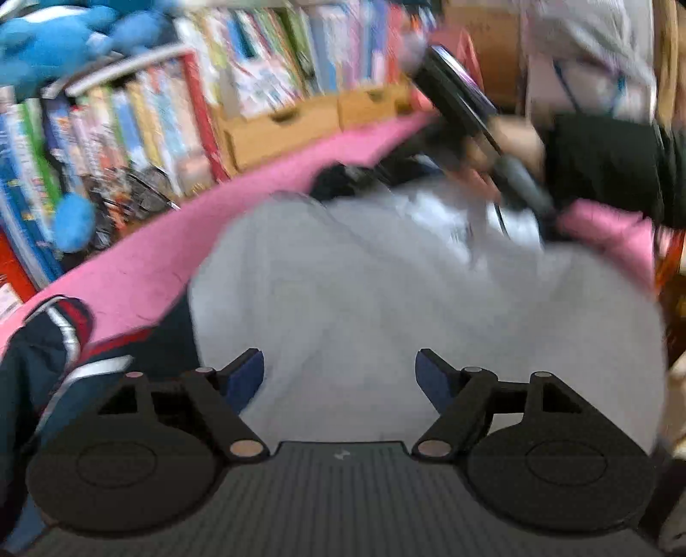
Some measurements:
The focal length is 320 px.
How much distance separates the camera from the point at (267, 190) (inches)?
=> 17.1 in
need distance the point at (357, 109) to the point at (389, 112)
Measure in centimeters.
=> 9.7 cm
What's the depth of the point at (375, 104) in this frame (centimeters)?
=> 59.0 cm
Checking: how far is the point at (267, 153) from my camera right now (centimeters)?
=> 48.2 cm
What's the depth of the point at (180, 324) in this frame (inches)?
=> 9.4 in
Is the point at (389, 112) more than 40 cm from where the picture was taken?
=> Yes
